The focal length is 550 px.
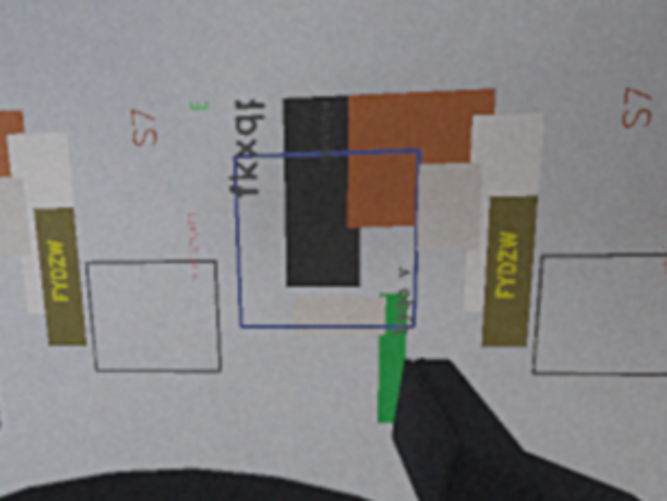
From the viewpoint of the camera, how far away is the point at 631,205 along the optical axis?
0.541 feet

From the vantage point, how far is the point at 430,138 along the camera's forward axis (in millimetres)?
152

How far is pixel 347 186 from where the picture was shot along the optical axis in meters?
0.15

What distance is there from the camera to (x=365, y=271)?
0.16 m

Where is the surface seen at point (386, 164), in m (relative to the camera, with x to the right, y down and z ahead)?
(0.012, -0.023, 0.153)

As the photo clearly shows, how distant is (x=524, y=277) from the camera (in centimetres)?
16.7

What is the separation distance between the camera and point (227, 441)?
172mm

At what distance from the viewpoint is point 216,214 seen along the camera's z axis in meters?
0.15

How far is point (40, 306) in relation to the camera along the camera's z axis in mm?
151

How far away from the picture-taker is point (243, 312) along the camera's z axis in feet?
0.53

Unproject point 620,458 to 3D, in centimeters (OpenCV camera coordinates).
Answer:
(7.6, 5.7, 18.8)
